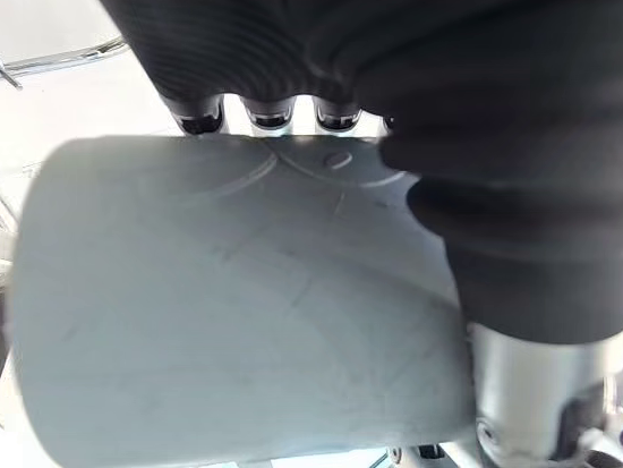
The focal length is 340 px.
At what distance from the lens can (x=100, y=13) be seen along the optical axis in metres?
0.56

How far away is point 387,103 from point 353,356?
53 mm

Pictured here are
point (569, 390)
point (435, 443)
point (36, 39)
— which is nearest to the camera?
point (569, 390)

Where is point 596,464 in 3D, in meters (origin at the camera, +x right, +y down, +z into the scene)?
(0.083, 0.067, 0.094)

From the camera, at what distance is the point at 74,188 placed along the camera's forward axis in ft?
0.28

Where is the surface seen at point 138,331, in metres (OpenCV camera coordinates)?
(-0.038, 0.021, 0.075)

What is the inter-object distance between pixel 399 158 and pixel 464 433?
70mm

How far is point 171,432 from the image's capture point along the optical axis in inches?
3.07

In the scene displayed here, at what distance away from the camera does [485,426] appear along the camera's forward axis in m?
0.08

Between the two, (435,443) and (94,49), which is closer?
(435,443)

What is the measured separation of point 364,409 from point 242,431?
0.03 meters

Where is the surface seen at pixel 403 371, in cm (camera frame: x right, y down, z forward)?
(2.1, 3.2, 7.8)

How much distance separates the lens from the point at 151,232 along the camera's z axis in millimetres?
80

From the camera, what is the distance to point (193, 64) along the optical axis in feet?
0.25

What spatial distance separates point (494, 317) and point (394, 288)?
0.02m

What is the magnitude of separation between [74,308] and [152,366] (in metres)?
0.02

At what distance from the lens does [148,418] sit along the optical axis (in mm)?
77

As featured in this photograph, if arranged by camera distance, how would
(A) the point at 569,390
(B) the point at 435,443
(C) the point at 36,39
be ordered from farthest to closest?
(C) the point at 36,39, (B) the point at 435,443, (A) the point at 569,390

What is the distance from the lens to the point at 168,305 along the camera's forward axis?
7.6 cm

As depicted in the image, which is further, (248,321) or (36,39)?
(36,39)

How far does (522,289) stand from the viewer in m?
0.06

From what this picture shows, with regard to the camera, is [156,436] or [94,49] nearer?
[156,436]
